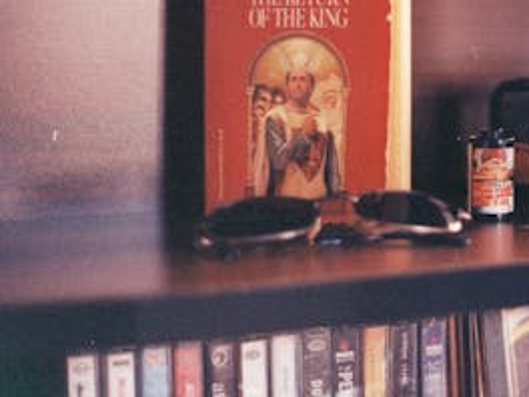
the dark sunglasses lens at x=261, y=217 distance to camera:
91.7 cm
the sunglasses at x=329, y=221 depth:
100.0 cm
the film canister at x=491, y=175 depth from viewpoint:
101.4 cm
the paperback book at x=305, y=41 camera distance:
103.1 cm
